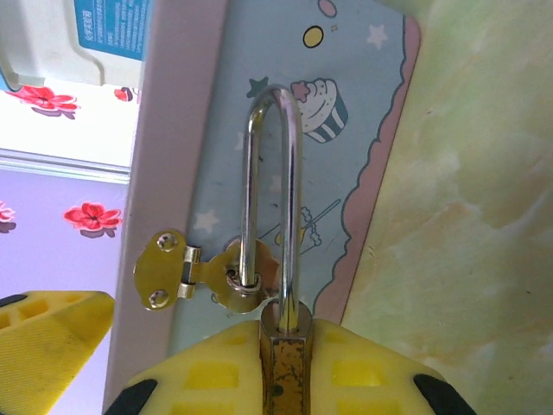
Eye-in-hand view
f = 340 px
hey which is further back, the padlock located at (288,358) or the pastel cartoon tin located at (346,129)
the pastel cartoon tin
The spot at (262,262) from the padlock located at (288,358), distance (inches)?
1.3 in
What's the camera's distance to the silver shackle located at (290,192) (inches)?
3.4 in
